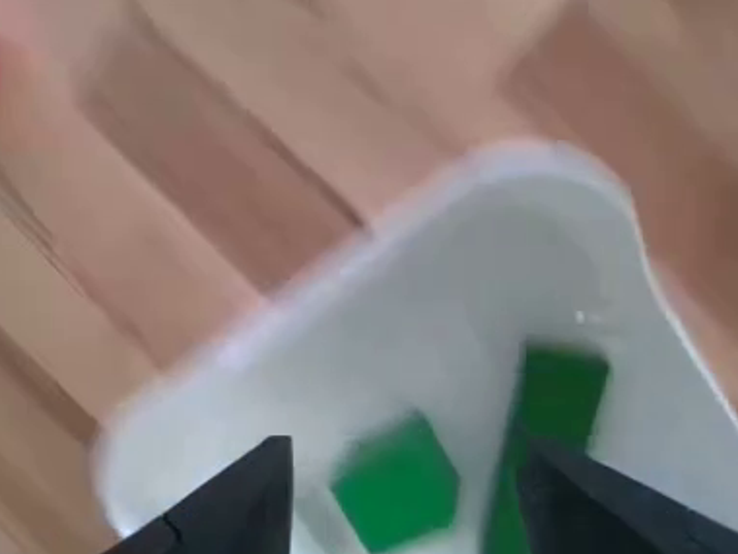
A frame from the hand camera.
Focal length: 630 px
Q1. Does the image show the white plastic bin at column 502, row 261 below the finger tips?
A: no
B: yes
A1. A

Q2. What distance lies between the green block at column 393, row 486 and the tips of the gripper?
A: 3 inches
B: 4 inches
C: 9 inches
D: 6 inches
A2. B

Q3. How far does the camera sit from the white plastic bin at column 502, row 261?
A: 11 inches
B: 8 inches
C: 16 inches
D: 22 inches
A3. B

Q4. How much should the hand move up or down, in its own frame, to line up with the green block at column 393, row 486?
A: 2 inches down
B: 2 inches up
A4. A

